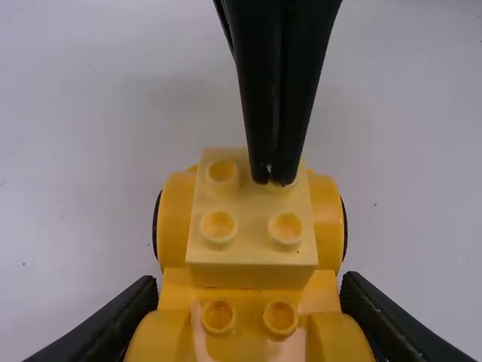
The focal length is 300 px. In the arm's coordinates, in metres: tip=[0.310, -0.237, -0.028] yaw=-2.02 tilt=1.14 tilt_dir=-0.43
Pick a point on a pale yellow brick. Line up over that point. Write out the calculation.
Pale yellow brick: at (252, 237)
Going straight down, the gripper lands at: (248, 290)
Gap right in the picture ≈ 0.001 m
Gap up in the picture ≈ 0.002 m
Picture right, in the arm's axes = (cos(yaw), sin(yaw)) = (cos(-2.02), sin(-2.02)) = (-0.434, -0.901)
Picture up, in the arm's axes = (-sin(yaw), cos(yaw)) = (0.901, -0.434)
Move = gap right · picture right + gap up · picture up = 0.001 · (-0.434, -0.901) + 0.002 · (0.901, -0.434) = (0.001, -0.002) m
Target = tip + move = (0.310, -0.237) + (0.001, -0.002) = (0.311, -0.239) m
Length of the move = √(0.001² + (-0.002)²) = 0.002 m
Lined up before the move (within 0.02 m)? 0.002 < 0.02, so yes
